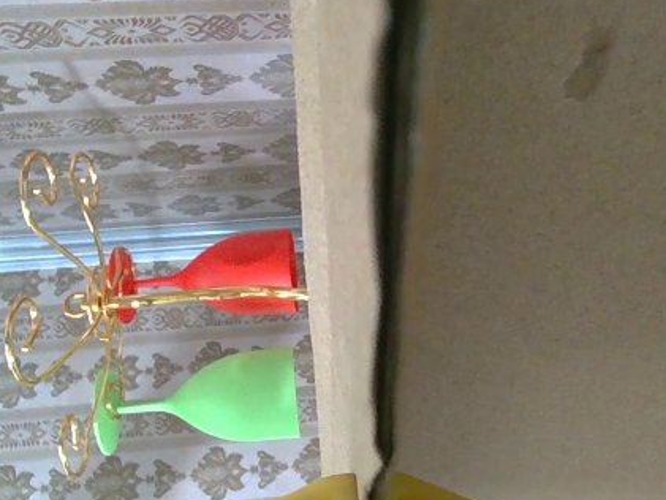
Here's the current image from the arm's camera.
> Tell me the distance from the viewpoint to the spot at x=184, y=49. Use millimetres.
About 516 mm.
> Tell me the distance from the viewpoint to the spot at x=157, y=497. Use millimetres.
About 793 mm.
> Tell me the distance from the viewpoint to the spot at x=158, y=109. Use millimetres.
About 598 mm.
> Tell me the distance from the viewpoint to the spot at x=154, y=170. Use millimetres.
About 718 mm.
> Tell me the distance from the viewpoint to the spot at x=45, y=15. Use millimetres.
About 464 mm.
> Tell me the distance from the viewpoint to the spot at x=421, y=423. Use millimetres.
About 126 mm.
